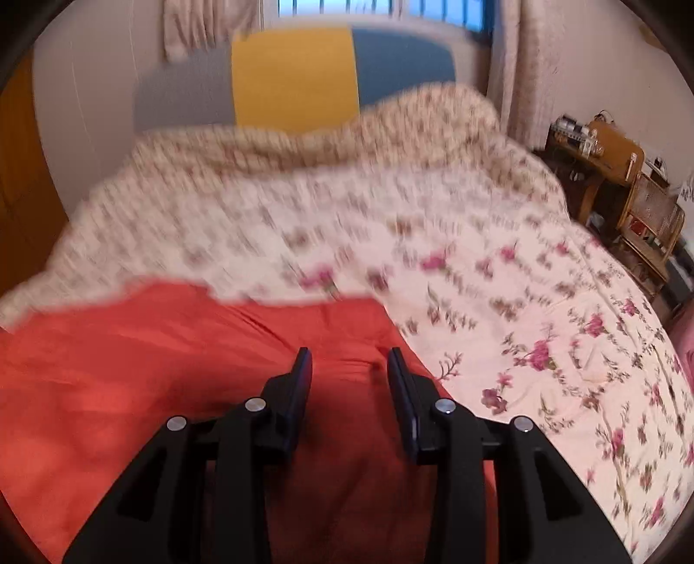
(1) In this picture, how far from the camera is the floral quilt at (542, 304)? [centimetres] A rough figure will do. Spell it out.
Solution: nineteen centimetres
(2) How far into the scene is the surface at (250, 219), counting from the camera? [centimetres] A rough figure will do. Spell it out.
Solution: twenty-seven centimetres
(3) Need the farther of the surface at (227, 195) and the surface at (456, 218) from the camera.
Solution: the surface at (227, 195)
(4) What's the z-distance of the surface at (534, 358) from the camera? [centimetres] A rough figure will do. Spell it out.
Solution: fifteen centimetres
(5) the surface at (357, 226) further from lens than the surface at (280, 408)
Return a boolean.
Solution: true
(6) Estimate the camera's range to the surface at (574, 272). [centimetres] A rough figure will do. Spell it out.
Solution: twenty-two centimetres
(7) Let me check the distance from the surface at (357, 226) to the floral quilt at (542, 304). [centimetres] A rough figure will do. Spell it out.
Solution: nineteen centimetres
